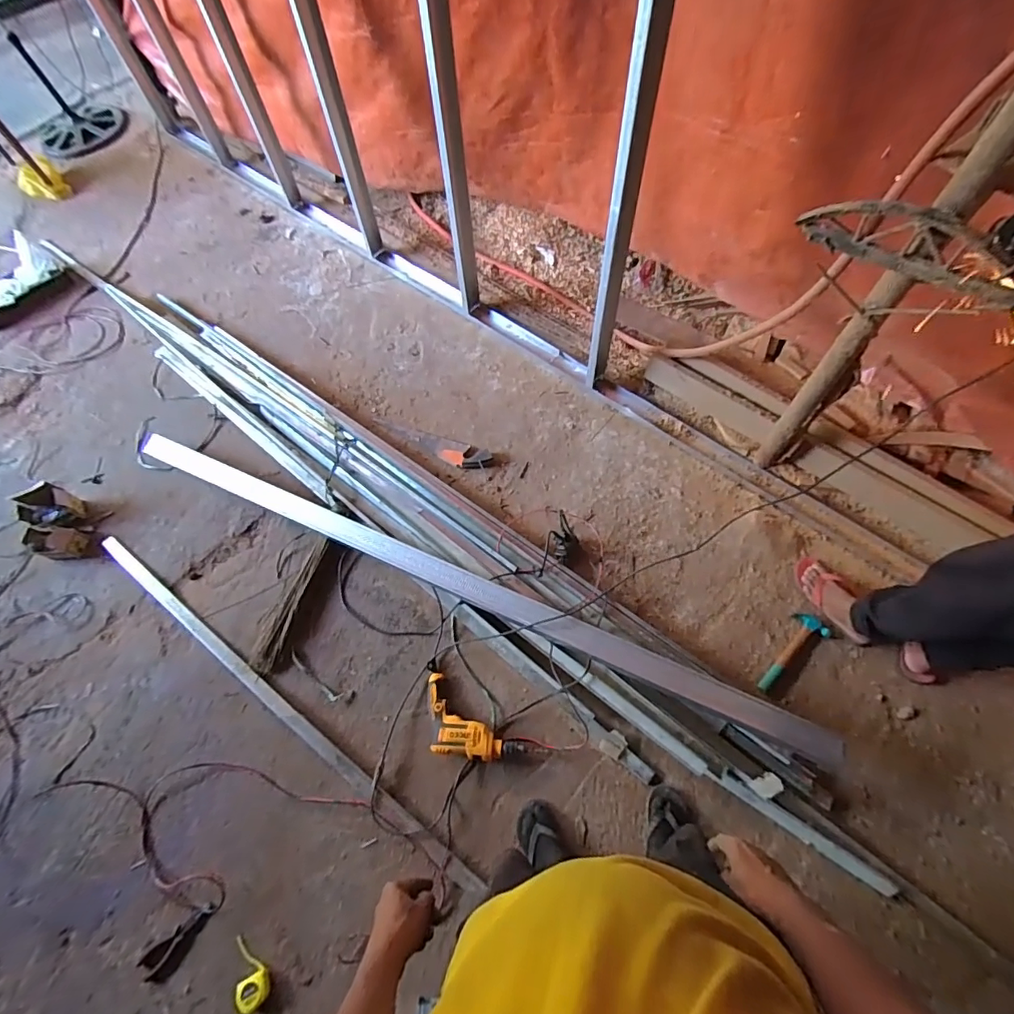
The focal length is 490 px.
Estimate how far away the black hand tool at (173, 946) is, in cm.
115.8
